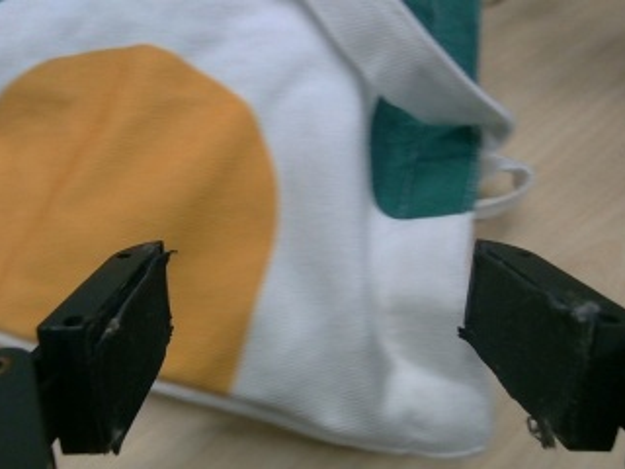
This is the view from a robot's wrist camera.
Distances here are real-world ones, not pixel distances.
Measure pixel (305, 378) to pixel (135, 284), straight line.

~8.0 cm

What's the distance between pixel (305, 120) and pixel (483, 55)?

~14.3 cm

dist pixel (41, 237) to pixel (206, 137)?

~7.8 cm

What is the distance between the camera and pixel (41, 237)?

~15.9 cm

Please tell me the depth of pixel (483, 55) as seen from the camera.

~26.9 cm

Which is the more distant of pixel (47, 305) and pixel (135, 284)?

pixel (47, 305)

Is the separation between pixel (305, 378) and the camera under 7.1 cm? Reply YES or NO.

NO

